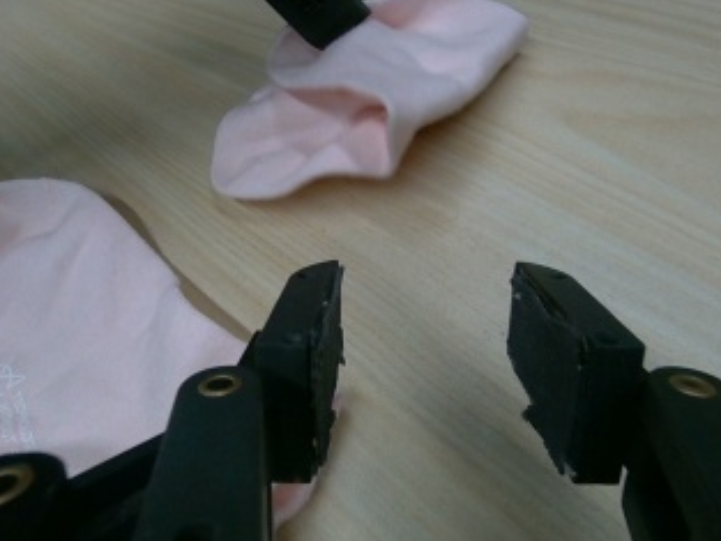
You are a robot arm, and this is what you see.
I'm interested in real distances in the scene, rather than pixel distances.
Going straight from the point at [199, 134] to the point at [401, 88] covers 3.7 inches.
In camera coordinates, the point at [581, 90] has a depth of 6.5 inches.
The camera is separated from the point at [21, 21] by 11.5 inches.
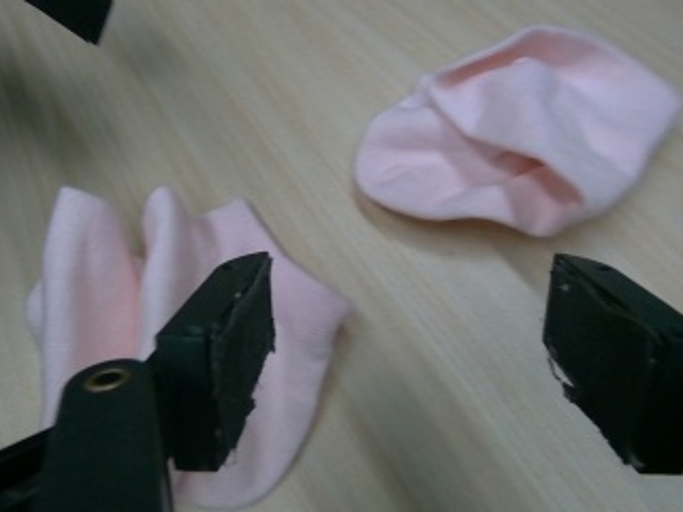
Going straight from the point at [346, 316] to the point at [107, 26] covers 7.6 inches.
In camera coordinates, the point at [436, 389] has a depth of 5.5 inches.
The camera is separated from the point at [107, 26] by 9.2 inches.
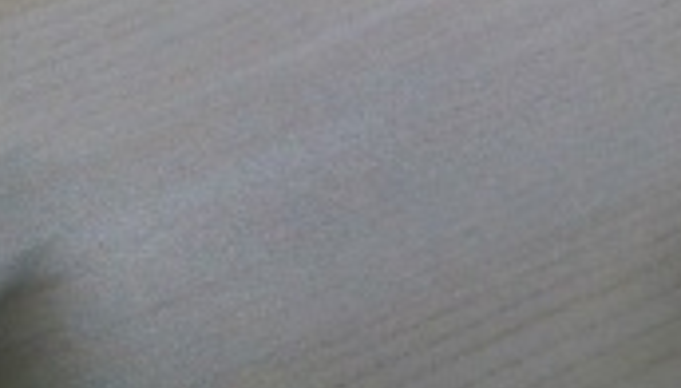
Going straight from the point at [445, 378] to the point at [152, 338] covers 1.4 inches.
In camera coordinates, the point at [231, 77] has a depth of 4.5 inches.
The camera is separated from the point at [152, 338] by 4.0 inches.
